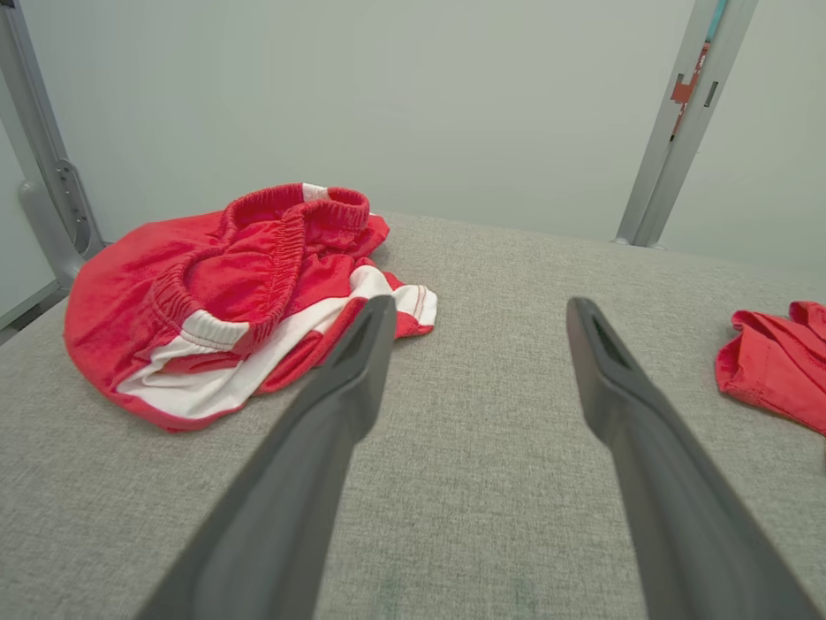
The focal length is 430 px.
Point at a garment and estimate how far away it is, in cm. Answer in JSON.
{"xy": [217, 300], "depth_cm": 21.1}
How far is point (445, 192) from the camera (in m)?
0.707
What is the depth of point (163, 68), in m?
0.635
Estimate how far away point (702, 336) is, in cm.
29.4
